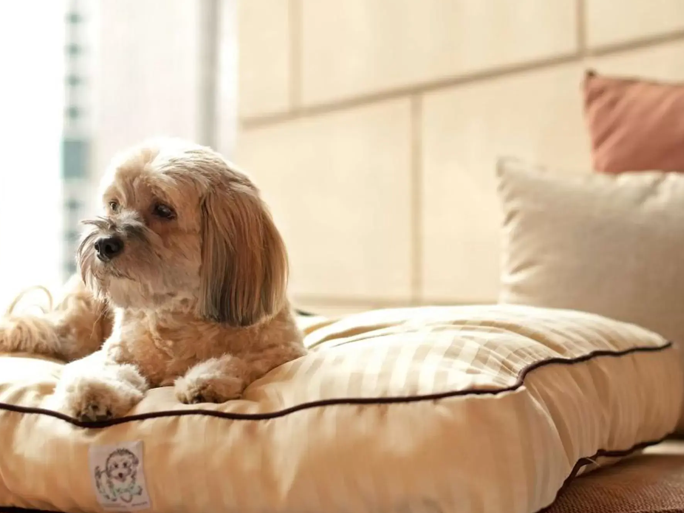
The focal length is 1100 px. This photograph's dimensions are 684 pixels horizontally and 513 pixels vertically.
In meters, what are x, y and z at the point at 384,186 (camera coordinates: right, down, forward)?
(0.12, -0.20, 3.21)

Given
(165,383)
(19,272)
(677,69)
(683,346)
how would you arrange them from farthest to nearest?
(19,272) > (677,69) > (683,346) > (165,383)

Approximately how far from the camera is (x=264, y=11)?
3763 mm

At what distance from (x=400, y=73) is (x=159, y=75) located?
4.28 ft

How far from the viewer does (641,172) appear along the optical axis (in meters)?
2.07

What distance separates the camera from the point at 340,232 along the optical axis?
341cm

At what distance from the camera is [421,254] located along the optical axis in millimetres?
3078

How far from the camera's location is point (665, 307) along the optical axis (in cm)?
187

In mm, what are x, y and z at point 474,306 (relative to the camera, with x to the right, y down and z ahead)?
(191, 72, 1577)

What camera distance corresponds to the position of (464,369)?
1226 mm

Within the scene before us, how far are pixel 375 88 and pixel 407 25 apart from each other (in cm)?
22

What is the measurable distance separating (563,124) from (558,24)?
25cm

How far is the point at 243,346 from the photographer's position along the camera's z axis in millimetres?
1473

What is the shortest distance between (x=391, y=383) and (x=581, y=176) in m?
1.00

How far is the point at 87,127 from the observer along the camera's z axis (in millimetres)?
4030

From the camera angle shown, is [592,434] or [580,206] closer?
[592,434]

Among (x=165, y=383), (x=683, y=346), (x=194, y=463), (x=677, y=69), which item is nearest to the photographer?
(x=194, y=463)

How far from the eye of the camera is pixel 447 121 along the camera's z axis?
2.97m

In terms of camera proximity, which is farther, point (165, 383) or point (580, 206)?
point (580, 206)

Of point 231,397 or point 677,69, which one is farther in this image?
point 677,69

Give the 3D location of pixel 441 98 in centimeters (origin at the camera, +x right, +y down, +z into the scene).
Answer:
(27, -43, 300)

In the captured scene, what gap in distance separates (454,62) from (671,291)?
4.19ft

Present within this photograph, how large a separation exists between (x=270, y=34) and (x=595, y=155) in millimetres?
1750
